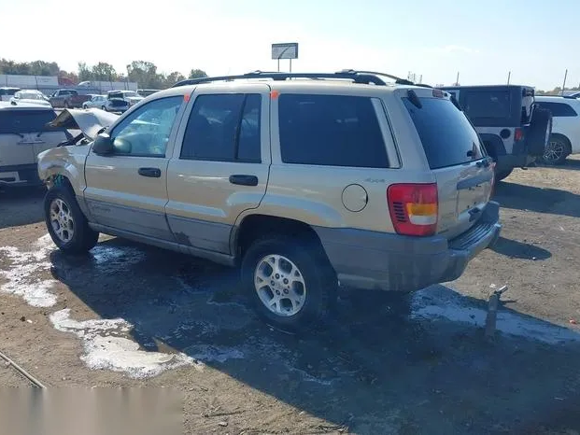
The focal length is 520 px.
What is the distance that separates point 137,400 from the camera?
3.32 m

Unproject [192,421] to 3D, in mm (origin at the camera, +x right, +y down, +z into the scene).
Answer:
(-588, 1235, 3141)

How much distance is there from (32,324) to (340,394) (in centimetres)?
272

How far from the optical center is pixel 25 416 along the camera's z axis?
315 cm

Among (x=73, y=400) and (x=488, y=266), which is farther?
(x=488, y=266)

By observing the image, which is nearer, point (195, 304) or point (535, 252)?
point (195, 304)

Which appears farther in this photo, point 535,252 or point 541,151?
point 541,151

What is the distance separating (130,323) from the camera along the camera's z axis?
14.5ft

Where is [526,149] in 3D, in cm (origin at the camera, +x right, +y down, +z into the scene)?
(454, -130, 1000)

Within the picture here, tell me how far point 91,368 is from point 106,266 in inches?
89.9

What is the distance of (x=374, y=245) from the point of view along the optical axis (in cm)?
367

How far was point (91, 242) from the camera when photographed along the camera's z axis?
6.08 meters

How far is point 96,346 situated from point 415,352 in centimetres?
246

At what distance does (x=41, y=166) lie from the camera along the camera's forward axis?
20.6 ft

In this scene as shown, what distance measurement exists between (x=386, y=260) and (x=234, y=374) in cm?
133

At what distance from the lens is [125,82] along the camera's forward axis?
64695mm

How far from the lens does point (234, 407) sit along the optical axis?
10.8 feet

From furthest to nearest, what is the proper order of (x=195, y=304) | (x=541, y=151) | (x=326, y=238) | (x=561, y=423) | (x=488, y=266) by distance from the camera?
(x=541, y=151), (x=488, y=266), (x=195, y=304), (x=326, y=238), (x=561, y=423)

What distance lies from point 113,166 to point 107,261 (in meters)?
1.31

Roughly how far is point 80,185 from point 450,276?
158 inches

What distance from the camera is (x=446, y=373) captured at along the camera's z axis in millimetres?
3679

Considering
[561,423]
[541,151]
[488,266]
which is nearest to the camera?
[561,423]

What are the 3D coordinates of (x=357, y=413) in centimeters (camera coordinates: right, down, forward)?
(42, 121, 322)
